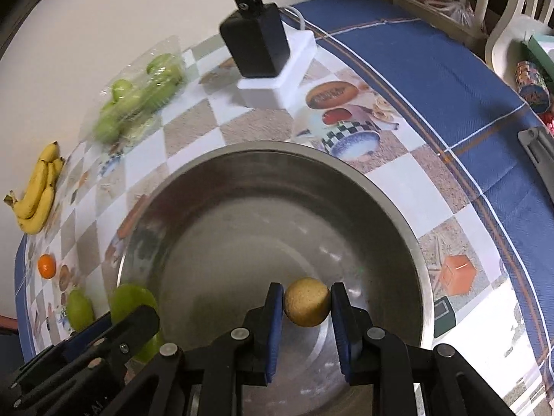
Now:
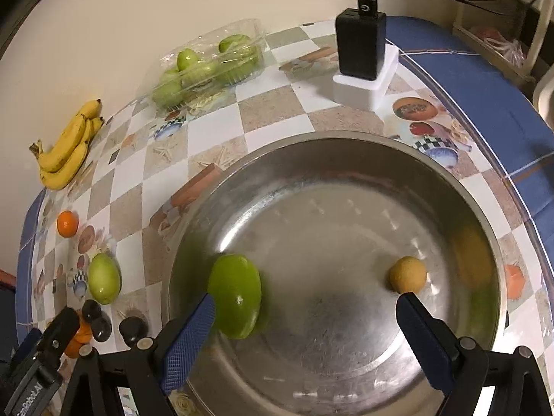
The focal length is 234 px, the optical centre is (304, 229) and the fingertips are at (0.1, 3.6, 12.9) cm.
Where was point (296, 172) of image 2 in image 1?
[206, 193]
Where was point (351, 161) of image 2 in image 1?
[251, 172]
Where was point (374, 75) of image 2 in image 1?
[275, 71]
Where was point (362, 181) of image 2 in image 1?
[268, 190]
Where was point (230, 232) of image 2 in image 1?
[159, 261]
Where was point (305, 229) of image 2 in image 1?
[219, 248]
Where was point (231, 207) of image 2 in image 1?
[156, 237]
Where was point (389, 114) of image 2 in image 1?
[302, 108]
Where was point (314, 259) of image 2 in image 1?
[230, 276]
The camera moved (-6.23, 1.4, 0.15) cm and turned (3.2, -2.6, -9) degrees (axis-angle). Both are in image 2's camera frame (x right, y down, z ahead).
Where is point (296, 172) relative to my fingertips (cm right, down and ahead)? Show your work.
Same point in image 1: (206, 193)
Lens distortion: too large to triangulate
Estimated depth ≈ 17.9 cm
Right of the camera = (x - centre x) * depth / focal length = (296 - 304) * 17.9 / 234 = -0.6 cm
Down from the camera = (y - centre y) * depth / focal length = (172 - 229) * 17.9 / 234 = -4.4 cm
Offset = (right, down, depth) - fingertips = (-0.6, -4.4, 17.9) - (0.1, 3.6, 12.9) = (-0.7, -8.0, 5.0) cm
Between the fingers? no
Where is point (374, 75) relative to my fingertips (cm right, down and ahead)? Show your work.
Same point in image 1: (275, 71)
Lens distortion: too large to triangulate
Estimated depth ≈ 17.8 cm
Right of the camera ≈ 6.6 cm
Down from the camera ≈ -14.5 cm
Offset = (right, down, depth) - fingertips = (6.6, -14.5, 17.8) - (0.1, 3.6, 12.9) = (6.5, -18.1, 4.9) cm
Between the fingers? no
